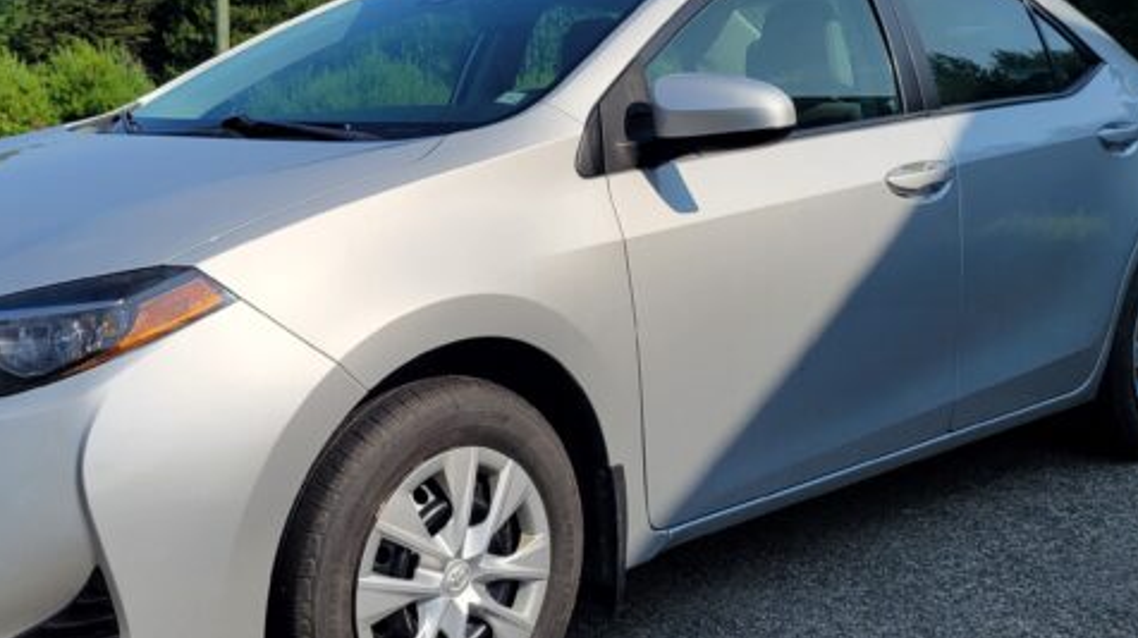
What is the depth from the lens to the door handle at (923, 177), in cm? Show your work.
Edge pixels: (885, 182), (952, 176)
Actual size parallel to the image plane ≈ 14.4 cm
Apparent size = √((952 - 885)² + (182 - 176)²) = 67 px
Focal length ≈ 1430 px
Distance from the camera = focal length · actual size / apparent size = 1430 · 14.4 / 67 = 307.3 cm
